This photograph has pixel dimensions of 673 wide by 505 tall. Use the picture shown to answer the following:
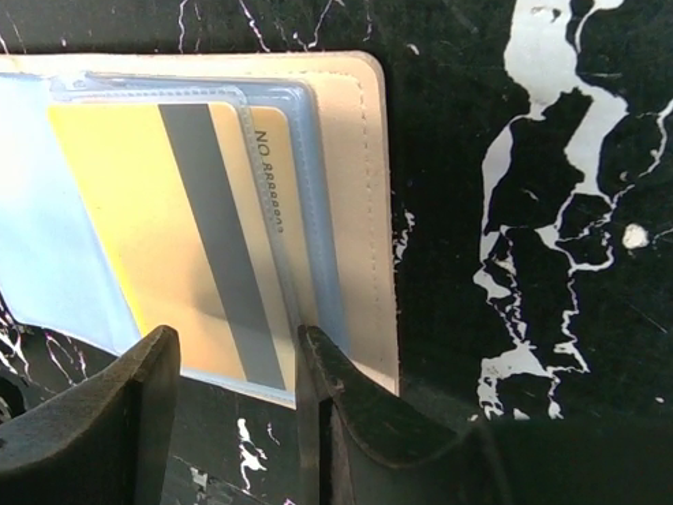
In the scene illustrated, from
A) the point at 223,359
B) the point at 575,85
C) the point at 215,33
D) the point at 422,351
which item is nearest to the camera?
the point at 575,85

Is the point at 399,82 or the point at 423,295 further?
the point at 423,295

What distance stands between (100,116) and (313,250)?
2.25 inches

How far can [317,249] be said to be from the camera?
0.434 feet

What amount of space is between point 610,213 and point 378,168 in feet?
0.14

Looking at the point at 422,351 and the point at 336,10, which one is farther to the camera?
the point at 422,351

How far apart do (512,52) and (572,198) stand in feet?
0.09

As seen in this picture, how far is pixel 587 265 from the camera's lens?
0.385ft

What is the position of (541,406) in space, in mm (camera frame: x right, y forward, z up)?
(46, 139, -35)

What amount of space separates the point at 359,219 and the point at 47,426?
0.07 metres

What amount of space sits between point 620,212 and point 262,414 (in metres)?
0.12

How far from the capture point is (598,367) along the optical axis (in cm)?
12.8

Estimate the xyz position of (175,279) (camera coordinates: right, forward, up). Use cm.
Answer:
(-4.3, 15.5, -0.7)

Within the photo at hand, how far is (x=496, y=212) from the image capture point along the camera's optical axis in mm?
119

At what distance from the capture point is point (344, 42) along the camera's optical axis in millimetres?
114

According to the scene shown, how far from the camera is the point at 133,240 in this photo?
15.2cm

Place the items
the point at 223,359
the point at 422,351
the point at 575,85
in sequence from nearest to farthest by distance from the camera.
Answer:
the point at 575,85, the point at 422,351, the point at 223,359

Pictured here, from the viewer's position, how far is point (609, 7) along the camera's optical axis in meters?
0.10

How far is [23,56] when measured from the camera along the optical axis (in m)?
0.15

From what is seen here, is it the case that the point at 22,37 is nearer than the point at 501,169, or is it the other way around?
the point at 501,169

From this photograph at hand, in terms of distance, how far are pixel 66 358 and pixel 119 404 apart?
167mm

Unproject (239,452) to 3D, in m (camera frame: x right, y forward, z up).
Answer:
(-0.035, 0.209, -0.072)

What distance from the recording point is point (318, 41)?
116mm
